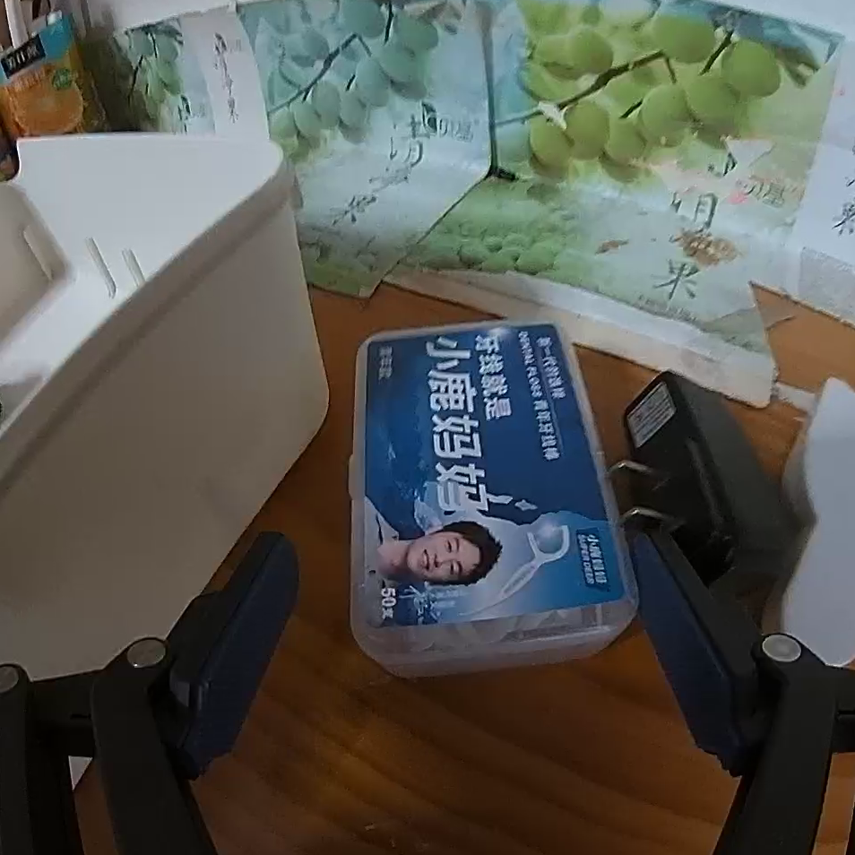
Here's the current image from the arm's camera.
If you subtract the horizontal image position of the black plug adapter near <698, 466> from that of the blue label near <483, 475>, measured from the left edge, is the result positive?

no

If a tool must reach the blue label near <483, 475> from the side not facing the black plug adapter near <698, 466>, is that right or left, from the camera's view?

left

